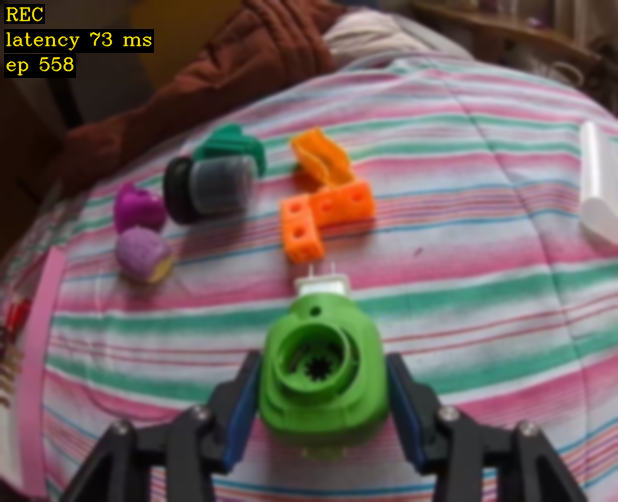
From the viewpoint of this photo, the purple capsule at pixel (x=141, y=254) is 0.191 metres away.
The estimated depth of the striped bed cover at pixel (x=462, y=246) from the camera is 0.154 metres.
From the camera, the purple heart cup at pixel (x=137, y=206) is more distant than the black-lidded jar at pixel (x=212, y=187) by 0.031 metres.
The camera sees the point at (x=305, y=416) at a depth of 0.082 metres.
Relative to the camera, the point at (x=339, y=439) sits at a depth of 0.080 metres.
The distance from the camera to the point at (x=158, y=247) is 0.195 metres.
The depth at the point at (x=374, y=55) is 0.332 metres.
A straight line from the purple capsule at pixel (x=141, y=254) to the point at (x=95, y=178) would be 0.317 metres long.
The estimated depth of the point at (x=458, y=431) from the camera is 0.059 metres.
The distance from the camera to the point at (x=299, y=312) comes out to 0.109 metres.
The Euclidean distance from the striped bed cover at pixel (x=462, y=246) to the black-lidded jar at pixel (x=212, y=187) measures 0.172 metres.
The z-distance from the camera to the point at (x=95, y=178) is 0.363 metres.
